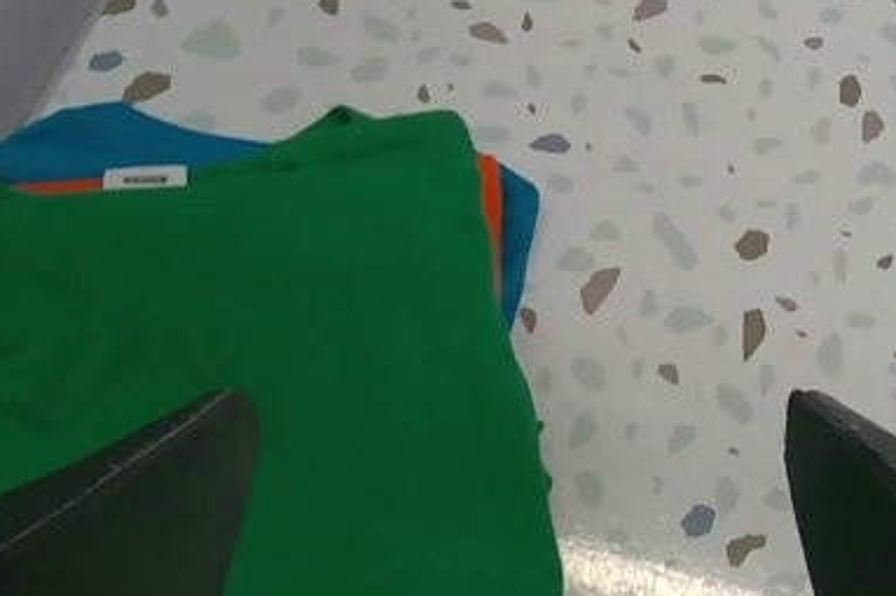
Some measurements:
- In the image, is the cloth @ <87, 141> down or up with respect to the fabric @ <19, 328>?
- up
- Should the cloth @ <87, 141> be moved right in order to line up with the stationary gripper? True or false?
- true
- Does the claw lie to the right of the fabric @ <19, 328> here? True or false?
- true
